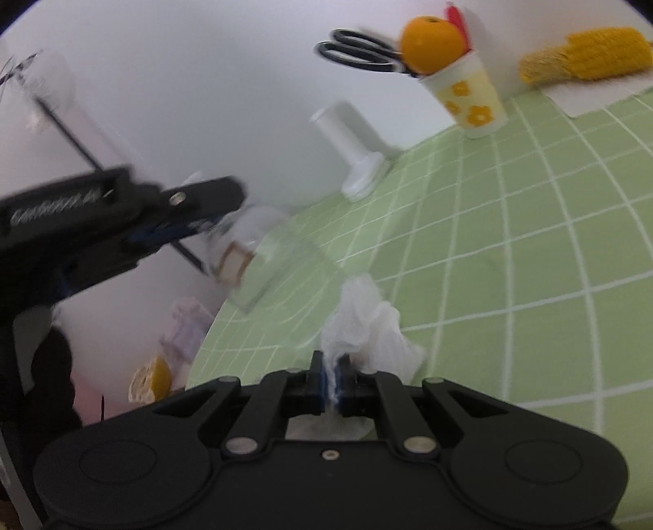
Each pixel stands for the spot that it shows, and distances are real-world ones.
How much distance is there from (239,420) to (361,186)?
1.088ft

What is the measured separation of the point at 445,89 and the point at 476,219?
14.5 centimetres

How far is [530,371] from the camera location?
9.3 centimetres

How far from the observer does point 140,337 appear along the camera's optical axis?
63.2 cm

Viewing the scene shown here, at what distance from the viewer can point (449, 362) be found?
0.413 feet

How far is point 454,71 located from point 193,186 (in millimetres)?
238

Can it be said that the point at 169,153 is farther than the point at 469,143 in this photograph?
Yes

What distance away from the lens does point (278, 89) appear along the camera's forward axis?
364 millimetres

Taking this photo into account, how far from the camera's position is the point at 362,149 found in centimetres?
36.3

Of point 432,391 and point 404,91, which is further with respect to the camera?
point 404,91

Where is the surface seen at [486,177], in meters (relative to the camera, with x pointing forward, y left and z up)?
(0.202, -0.118, 0.082)

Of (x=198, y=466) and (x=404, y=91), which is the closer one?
(x=198, y=466)

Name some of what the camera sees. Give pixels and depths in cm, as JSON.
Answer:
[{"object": "tissue", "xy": [367, 323], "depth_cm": 13.3}]

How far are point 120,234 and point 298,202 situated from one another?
451 millimetres

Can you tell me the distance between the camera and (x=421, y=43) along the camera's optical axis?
0.629ft

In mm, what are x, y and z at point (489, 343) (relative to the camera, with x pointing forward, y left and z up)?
(116, -68, -26)

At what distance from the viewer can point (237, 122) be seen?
1.410ft

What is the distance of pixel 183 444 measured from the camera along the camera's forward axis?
0.051 meters
